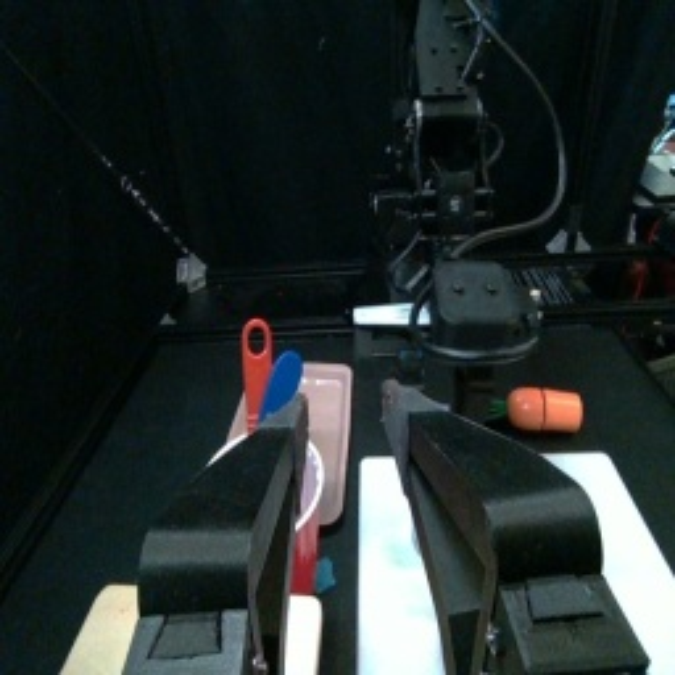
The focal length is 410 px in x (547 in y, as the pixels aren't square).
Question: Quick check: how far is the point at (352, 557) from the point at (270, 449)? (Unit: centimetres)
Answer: Just about 30.0 centimeters.

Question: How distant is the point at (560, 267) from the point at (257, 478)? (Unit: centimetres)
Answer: Roughly 74.9 centimeters.

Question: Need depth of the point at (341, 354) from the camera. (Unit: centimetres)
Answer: Its depth is about 59.7 centimeters.

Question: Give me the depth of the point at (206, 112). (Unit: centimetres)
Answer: Its depth is about 70.0 centimeters.

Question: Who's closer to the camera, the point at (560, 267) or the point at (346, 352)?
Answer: The point at (346, 352).

